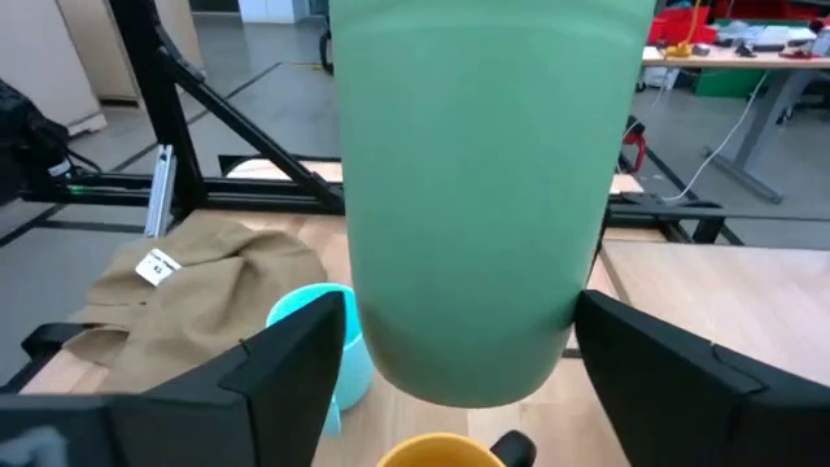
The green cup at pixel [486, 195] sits 43 mm from the gripper's fingertips.
